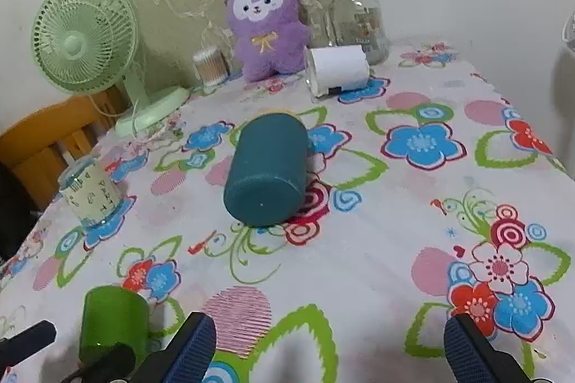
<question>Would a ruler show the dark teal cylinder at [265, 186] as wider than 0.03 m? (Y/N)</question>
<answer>Y</answer>
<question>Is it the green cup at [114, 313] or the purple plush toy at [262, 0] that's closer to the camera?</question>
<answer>the green cup</answer>
